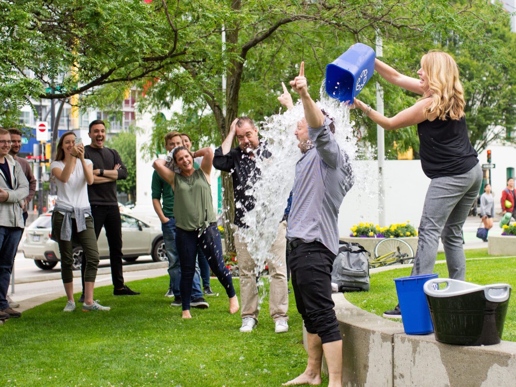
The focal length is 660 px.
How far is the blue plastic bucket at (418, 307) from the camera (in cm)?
393.0
